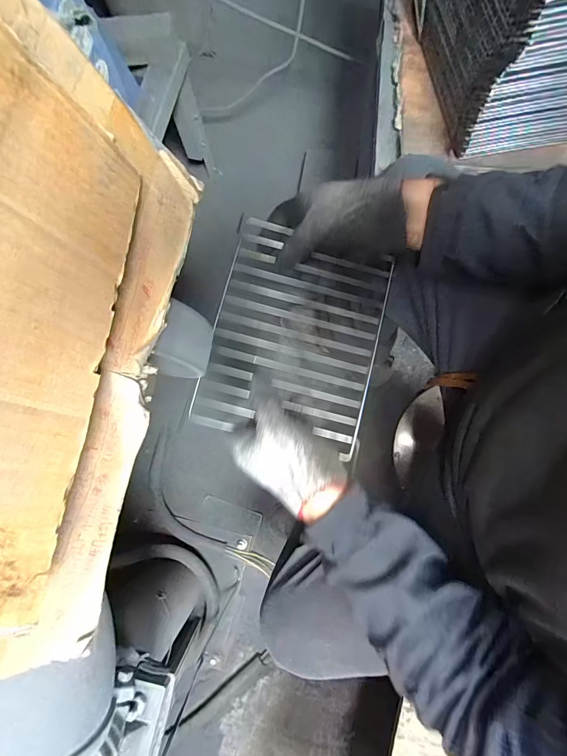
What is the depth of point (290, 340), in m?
0.420
